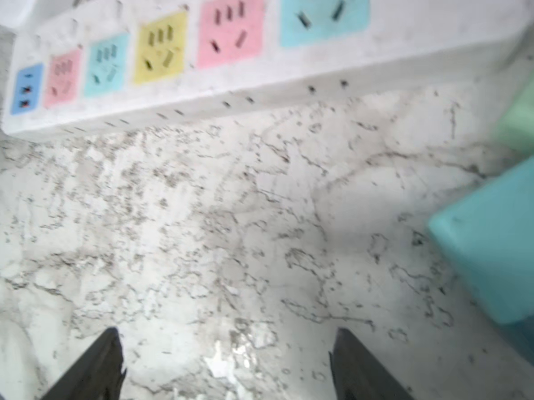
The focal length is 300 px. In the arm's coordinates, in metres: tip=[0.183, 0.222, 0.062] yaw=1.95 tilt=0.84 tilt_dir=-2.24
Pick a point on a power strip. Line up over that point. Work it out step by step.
Power strip: pixel (318, 8)
Where the gripper would land: (287, 320)
Gap right in the picture ~ 0.029 m
Gap up in the picture ~ 0.120 m
Picture right, in the arm's axes = (cos(yaw), sin(yaw)) = (cos(1.95), sin(1.95)) = (-0.370, 0.929)
Picture up, in the arm's axes = (-sin(yaw), cos(yaw)) = (-0.929, -0.370)
Move = gap right * picture right + gap up * picture up = 0.029 * (-0.370, 0.929) + 0.120 * (-0.929, -0.370) = (-0.122, -0.017) m
Target = tip + move = (0.183, 0.222) + (-0.122, -0.017) = (0.061, 0.205) m
Distance to move = sqrt((-0.122)**2 + (-0.017)**2) = 0.123 m
Lined up before moving (within 0.02 m)? 0.123 >= 0.02, so no
